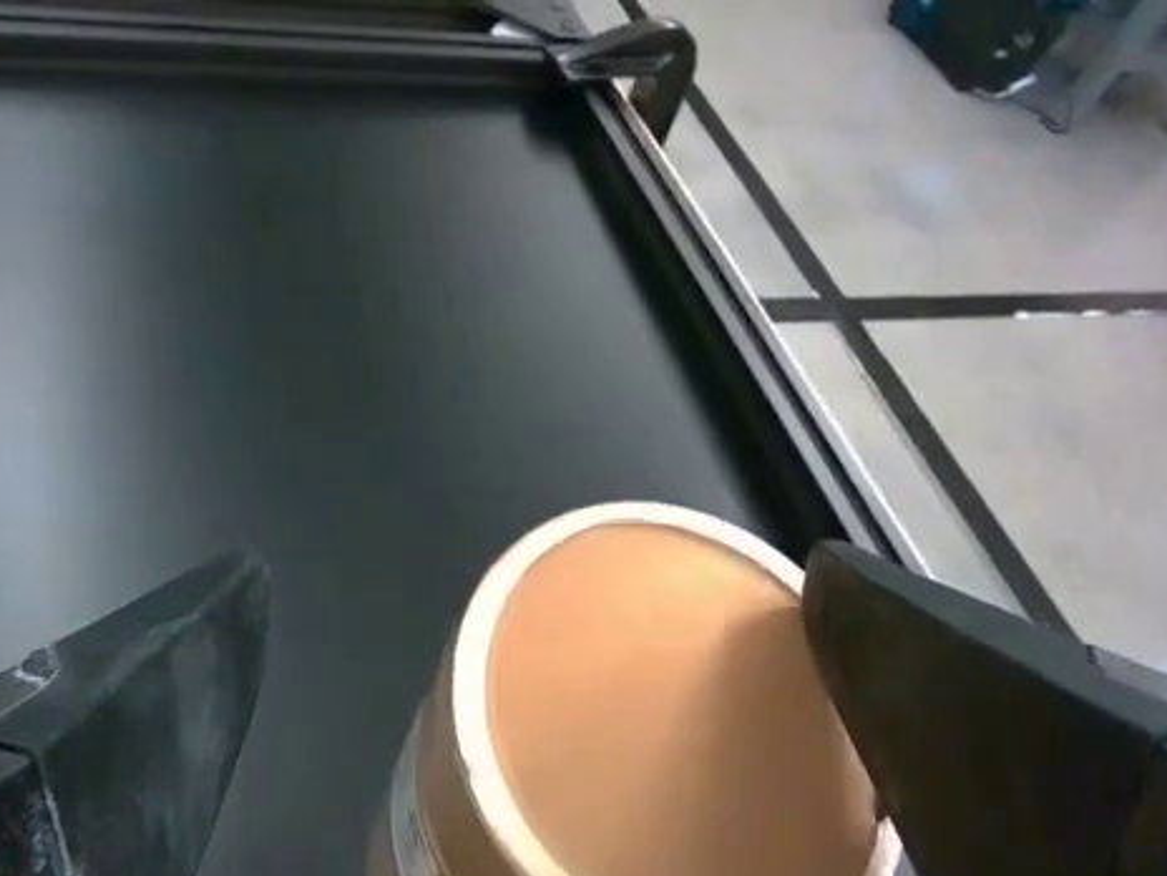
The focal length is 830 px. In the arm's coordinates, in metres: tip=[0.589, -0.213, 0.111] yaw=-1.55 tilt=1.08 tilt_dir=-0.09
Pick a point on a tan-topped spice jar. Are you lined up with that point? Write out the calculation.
Tan-topped spice jar: at (657, 693)
Spot straight below the gripper: (555, 586)
Offset right in the picture ≈ 0.012 m
Offset up in the picture ≈ -0.015 m
Picture right, in the arm's axes = (cos(yaw), sin(yaw)) = (cos(-1.55), sin(-1.55)) = (0.021, -1.000)
Picture up, in the arm's axes = (-sin(yaw), cos(yaw)) = (1.000, 0.021)
Move = offset right × picture right + offset up × picture up = 0.012 × (0.021, -1.000) + (-0.015) × (1.000, 0.021) = (-0.015, -0.012) m
Target = tip + move = (0.589, -0.213) + (-0.015, -0.012) = (0.574, -0.225) m
Length of the move = √((-0.015)² + (-0.012)²) = 0.019 m
Lined up (within 0.02 m)? 0.019 < 0.02, so yes
